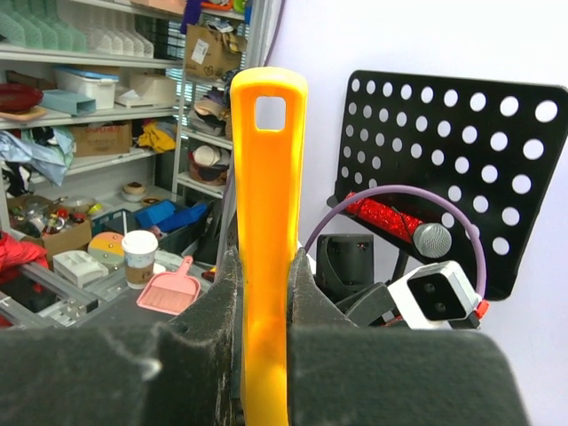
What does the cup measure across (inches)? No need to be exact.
approximately 3 inches
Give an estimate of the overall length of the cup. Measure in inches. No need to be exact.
approximately 6 inches
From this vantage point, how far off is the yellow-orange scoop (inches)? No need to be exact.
approximately 4 inches
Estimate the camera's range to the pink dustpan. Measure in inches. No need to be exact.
approximately 37 inches
